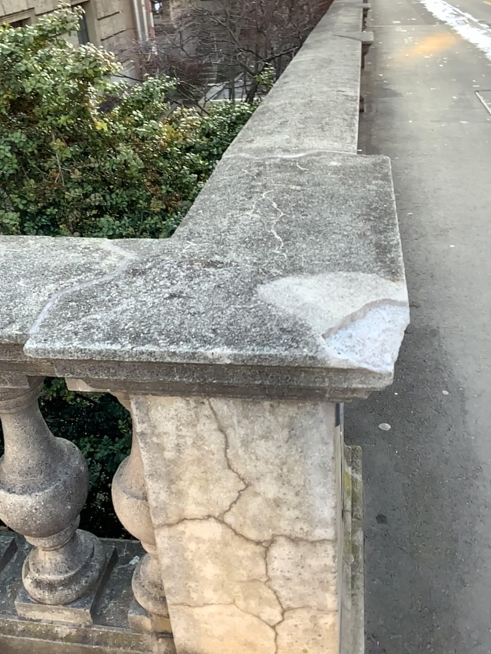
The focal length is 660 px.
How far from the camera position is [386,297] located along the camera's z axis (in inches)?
38.8

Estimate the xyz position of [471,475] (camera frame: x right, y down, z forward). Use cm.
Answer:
(73, 48, 215)

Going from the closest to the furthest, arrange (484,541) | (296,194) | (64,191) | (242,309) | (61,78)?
(242,309) → (296,194) → (484,541) → (61,78) → (64,191)

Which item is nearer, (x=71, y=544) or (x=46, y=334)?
(x=46, y=334)

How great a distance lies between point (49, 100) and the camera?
2.45 metres

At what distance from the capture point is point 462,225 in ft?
13.3

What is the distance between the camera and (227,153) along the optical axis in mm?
1677

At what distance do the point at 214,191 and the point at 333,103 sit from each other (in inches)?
36.9

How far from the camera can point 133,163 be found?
8.73 ft

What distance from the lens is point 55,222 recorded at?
2.71m

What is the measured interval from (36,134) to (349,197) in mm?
1777

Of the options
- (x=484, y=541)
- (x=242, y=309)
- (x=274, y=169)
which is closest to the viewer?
(x=242, y=309)

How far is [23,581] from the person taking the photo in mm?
1545

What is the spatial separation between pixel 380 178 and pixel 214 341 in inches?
27.6

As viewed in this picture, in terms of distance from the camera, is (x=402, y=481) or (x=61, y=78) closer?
(x=402, y=481)

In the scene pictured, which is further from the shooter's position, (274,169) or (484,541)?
(484,541)

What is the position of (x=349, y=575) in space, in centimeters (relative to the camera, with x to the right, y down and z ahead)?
(25, 59, 160)

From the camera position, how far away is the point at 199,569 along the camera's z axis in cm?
131

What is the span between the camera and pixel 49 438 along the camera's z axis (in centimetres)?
138

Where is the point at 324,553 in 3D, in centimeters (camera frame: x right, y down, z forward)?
(14, 42, 123)

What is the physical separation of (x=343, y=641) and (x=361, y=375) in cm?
83

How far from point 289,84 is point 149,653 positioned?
203 centimetres

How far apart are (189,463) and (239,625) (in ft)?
1.43
